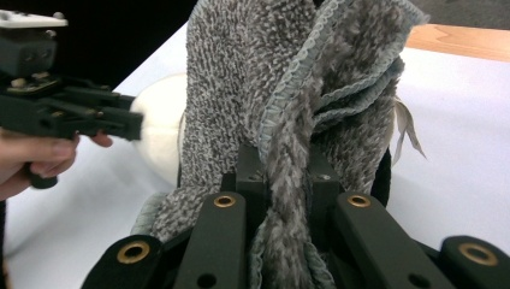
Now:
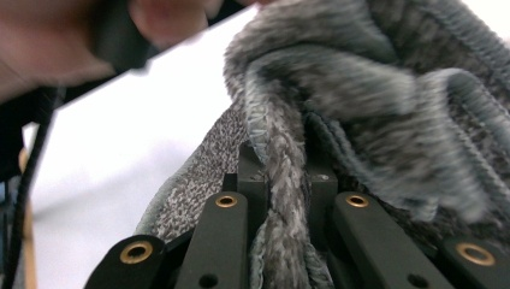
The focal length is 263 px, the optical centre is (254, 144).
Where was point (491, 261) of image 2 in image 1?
on the gripper
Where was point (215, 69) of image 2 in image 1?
hidden
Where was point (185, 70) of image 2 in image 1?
hidden
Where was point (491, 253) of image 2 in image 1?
on the gripper
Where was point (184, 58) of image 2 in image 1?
hidden
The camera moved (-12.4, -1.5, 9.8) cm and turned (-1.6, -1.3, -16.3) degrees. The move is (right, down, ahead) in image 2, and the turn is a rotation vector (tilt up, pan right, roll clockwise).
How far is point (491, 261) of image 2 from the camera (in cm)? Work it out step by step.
In image 1: it moves with the camera, so can't triangulate
Depth by eye ≈ 5.3 cm
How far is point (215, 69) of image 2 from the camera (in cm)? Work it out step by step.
In image 1: hidden, so can't triangulate
Depth by eye ≈ 33.9 cm
